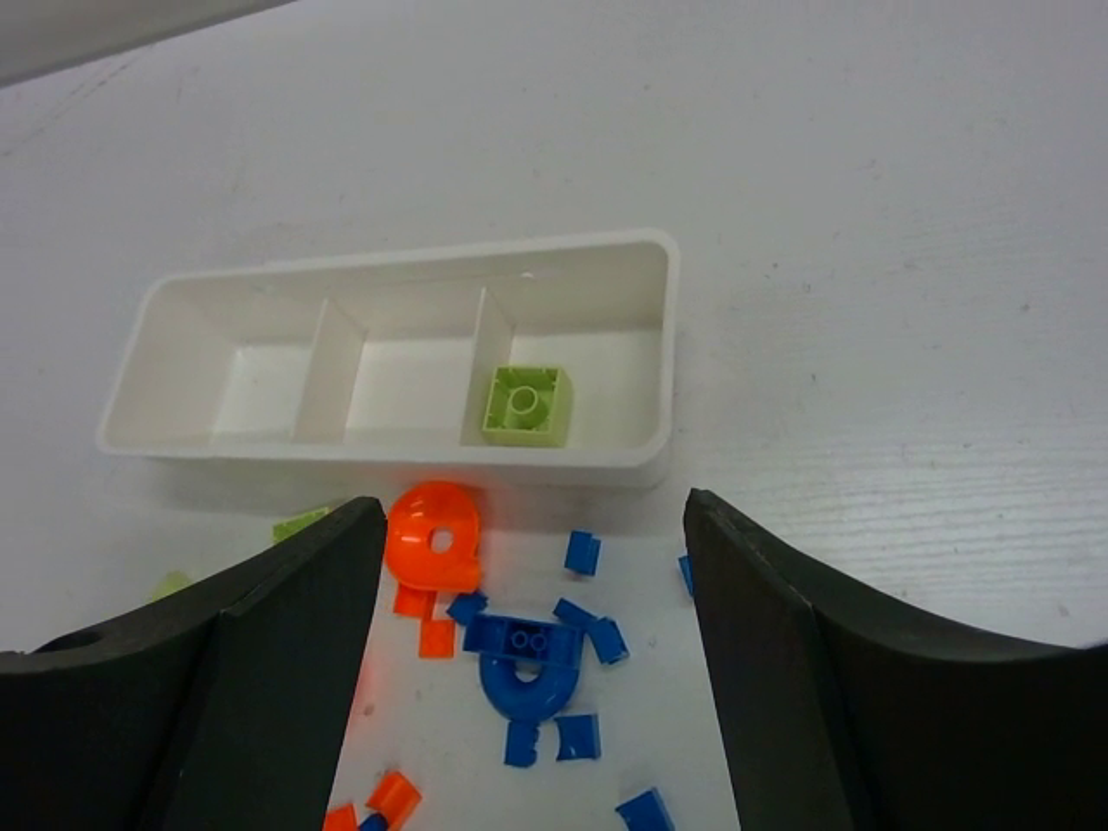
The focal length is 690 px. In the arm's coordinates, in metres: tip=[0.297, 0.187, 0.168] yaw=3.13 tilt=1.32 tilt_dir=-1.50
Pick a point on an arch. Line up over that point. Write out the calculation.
Arch: at (525, 667)
Going straight down, the gripper lands at: (660, 613)
Error right in the picture: about -0.058 m
Error up in the picture: about -0.020 m
Picture right, in the arm's axes = (cos(yaw), sin(yaw)) = (cos(3.13), sin(3.13)) = (-1.000, 0.012)
Picture up, in the arm's axes = (-sin(yaw), cos(yaw)) = (-0.012, -1.000)
Move = error right * picture right + error up * picture up = -0.058 * (-1.000, 0.012) + (-0.020) * (-0.012, -1.000) = (0.058, 0.019) m
New position = tip + move = (0.297, 0.187) + (0.058, 0.019) = (0.355, 0.206) m
Distance to move = sqrt(0.058^2 + 0.019^2) = 0.061 m
Lined up to begin with (within 0.02 m)? 0.061 >= 0.02, so no
